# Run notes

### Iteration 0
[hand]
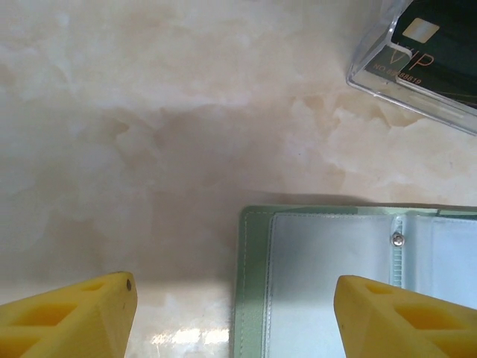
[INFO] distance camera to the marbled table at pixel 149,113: 0.138 m
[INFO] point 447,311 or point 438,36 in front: point 447,311
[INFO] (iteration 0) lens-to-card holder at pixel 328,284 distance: 0.142 m

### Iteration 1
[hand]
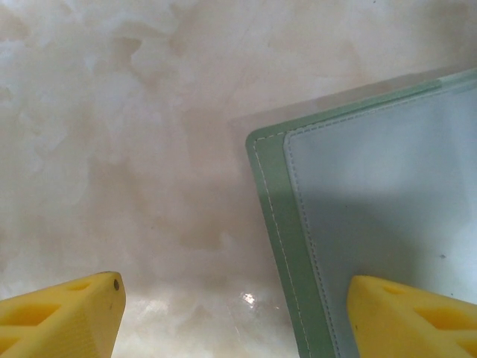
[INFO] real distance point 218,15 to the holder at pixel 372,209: 0.085 m

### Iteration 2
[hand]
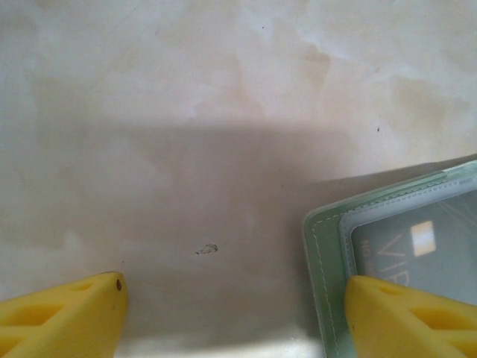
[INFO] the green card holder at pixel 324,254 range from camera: 0.096 m

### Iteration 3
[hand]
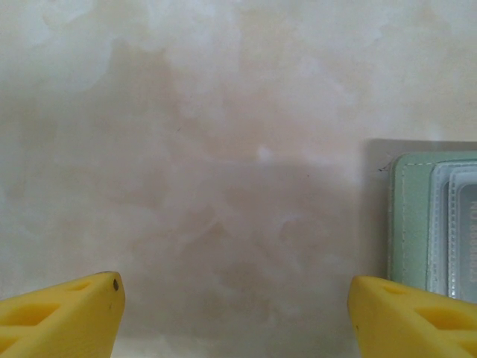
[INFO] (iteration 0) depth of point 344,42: 0.147 m

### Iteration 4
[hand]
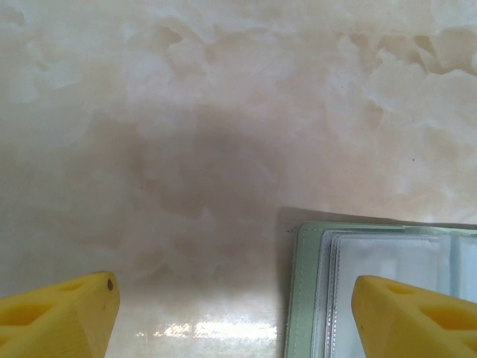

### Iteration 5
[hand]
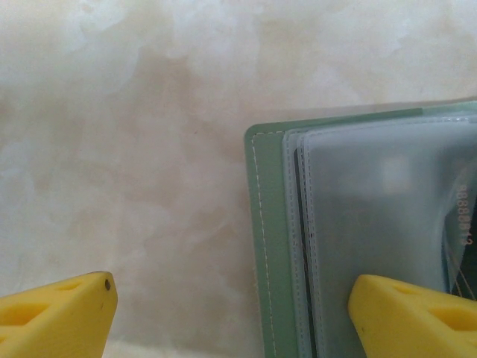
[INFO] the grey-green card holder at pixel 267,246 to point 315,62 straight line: 0.066 m
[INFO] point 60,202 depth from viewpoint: 0.118 m
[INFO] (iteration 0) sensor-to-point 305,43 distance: 0.146 m
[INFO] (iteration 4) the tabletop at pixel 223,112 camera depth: 0.140 m
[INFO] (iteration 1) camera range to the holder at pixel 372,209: 0.093 m
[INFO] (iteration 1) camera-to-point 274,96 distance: 0.101 m
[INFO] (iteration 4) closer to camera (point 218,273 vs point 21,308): point 21,308
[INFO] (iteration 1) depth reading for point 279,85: 0.100 m
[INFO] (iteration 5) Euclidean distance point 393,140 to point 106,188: 0.104 m
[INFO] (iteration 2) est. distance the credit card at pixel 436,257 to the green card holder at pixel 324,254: 0.041 m
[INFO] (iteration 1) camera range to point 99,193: 0.123 m
